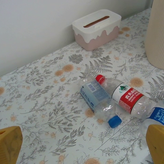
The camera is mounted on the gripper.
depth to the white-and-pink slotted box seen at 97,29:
514 millimeters
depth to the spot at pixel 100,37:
543 millimeters
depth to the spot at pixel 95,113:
368 millimeters
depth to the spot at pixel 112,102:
359 millimeters
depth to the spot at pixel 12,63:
565 millimeters
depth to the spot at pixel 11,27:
479 millimeters
